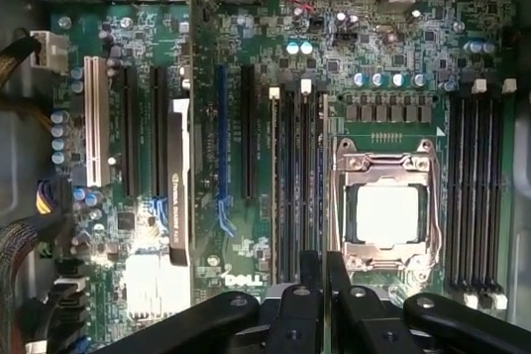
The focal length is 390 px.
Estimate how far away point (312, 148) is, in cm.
26.9
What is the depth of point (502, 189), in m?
0.275
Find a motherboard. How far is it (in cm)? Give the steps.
Location: (229, 139)
Edge pixels: (56, 169), (512, 128)
Size in pixels = √((512 − 56)² + (169 − 128)²) = 458 px
Physical size ≈ 32.0 cm
Distance from the camera = focal length × physical size ÷ size in pixels = 390 × 32.0 ÷ 458 = 27.2 cm
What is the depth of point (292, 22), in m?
0.267
